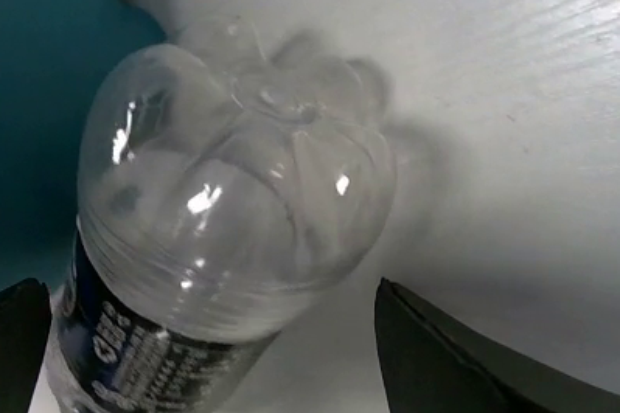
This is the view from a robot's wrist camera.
From the wrist camera, does the dark blue label @ column 153, row 364 show up left or right of the gripper?
Answer: left
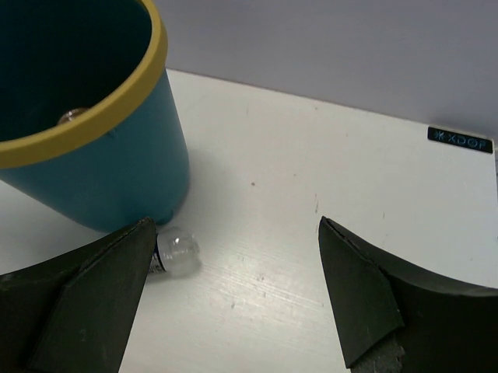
From the wrist camera, does the small bottle @ column 175, row 250 show up left or right of the gripper?
Answer: left
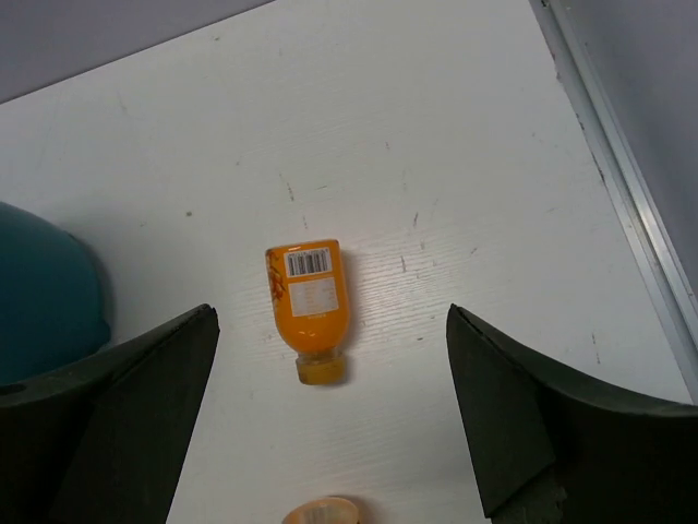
From the wrist camera, does the metal edge rail @ column 617, row 176 show up left or right of the gripper?
Answer: right
